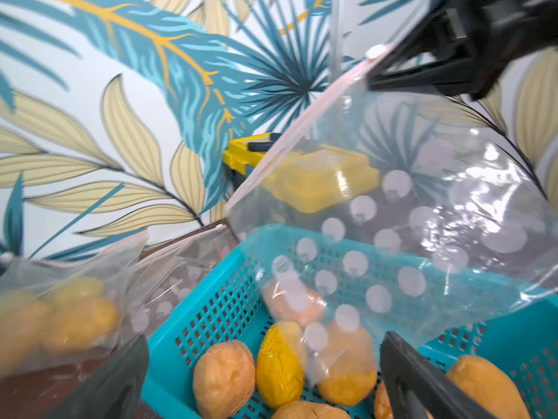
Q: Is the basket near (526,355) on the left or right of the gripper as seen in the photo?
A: Right
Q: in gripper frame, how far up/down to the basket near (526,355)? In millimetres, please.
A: 141 millimetres down
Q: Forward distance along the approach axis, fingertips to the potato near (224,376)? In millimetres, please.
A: Approximately 70 millimetres
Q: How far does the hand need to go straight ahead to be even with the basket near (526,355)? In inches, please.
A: Approximately 3.3 inches
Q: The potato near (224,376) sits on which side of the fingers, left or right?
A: Left
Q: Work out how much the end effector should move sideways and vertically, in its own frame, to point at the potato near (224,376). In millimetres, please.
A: 38 millimetres left, 147 millimetres down
